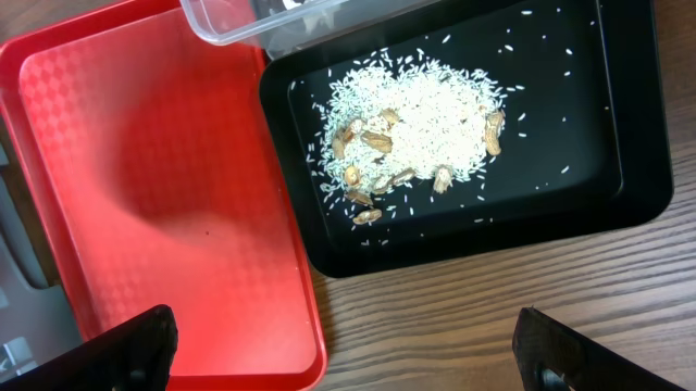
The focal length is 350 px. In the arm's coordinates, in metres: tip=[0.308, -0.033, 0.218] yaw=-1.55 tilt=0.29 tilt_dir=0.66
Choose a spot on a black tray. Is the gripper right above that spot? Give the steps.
Black tray: at (610, 194)
Going straight down, the gripper lands at: (390, 184)
Error right in the image: about 0.176 m
Error up in the image: about -0.002 m
Image right, in the arm's axes = (cos(yaw), sin(yaw)) = (cos(-1.55), sin(-1.55)) = (0.021, -1.000)
Image up, in the arm's axes = (-sin(yaw), cos(yaw)) = (1.000, 0.021)
Move = error right * image right + error up * image up = 0.176 * (0.021, -1.000) + (-0.002) * (1.000, 0.021) = (0.002, -0.176) m
New position = tip + move = (0.308, -0.033) + (0.002, -0.176) = (0.310, -0.209) m
Length of the move = sqrt(0.002^2 + (-0.176)^2) = 0.176 m
Lined up (within 0.02 m)? 0.176 >= 0.02, so no
